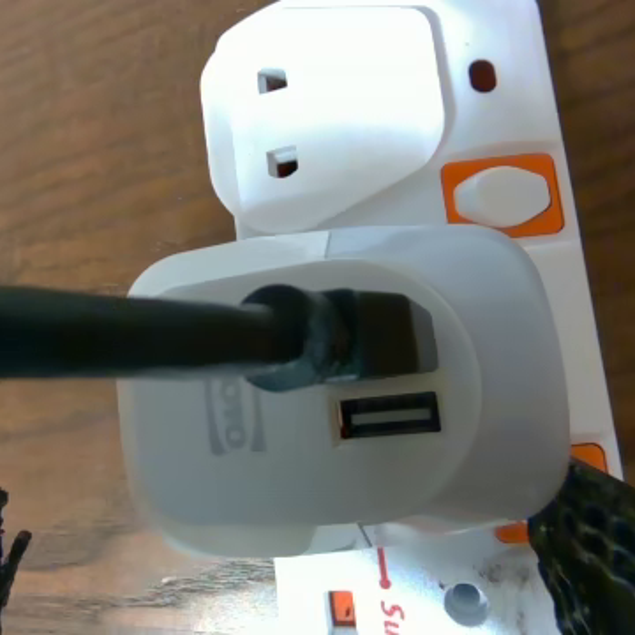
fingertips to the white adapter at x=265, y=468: 0.7 in
